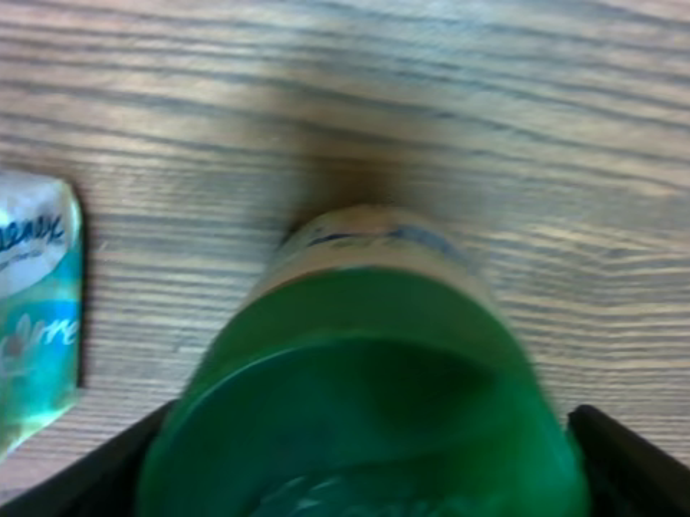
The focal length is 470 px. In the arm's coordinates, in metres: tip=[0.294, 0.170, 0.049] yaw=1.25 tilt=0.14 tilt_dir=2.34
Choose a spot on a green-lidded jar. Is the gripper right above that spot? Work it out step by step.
Green-lidded jar: at (361, 410)
Where the gripper would land: (382, 312)
Offset right in the picture ≈ -0.005 m
Offset up in the picture ≈ 0.022 m (measured in the arm's xy plane; from this camera angle, the point appears below the landing spot)
Picture right, in the arm's axes = (cos(yaw), sin(yaw)) = (cos(1.25), sin(1.25)) = (0.315, 0.949)
Picture up, in the arm's axes = (-sin(yaw), cos(yaw)) = (-0.949, 0.315)
Move = offset right · picture right + offset up · picture up = -0.005 · (0.315, 0.949) + 0.022 · (-0.949, 0.315) = (-0.022, 0.002) m
New position = tip + move = (0.294, 0.170) + (-0.022, 0.002) = (0.272, 0.172) m
Length of the move = √((-0.022)² + 0.002²) = 0.022 m
Lined up (within 0.02 m)? 0.022 ≥ 0.02, so no
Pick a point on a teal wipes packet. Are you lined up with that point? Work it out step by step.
Teal wipes packet: at (10, 216)
Where the gripper would land: (382, 312)
Offset right in the picture ≈ -0.089 m
Offset up in the picture ≈ 0.038 m
Picture right, in the arm's axes = (cos(yaw), sin(yaw)) = (cos(1.25), sin(1.25)) = (0.315, 0.949)
Picture up, in the arm's axes = (-sin(yaw), cos(yaw)) = (-0.949, 0.315)
Move = offset right · picture right + offset up · picture up = -0.089 · (0.315, 0.949) + 0.038 · (-0.949, 0.315) = (-0.064, -0.072) m
New position = tip + move = (0.294, 0.170) + (-0.064, -0.072) = (0.230, 0.098) m
Length of the move = √((-0.064)² + (-0.072)²) = 0.096 m
Lined up (within 0.02 m)? 0.096 ≥ 0.02, so no
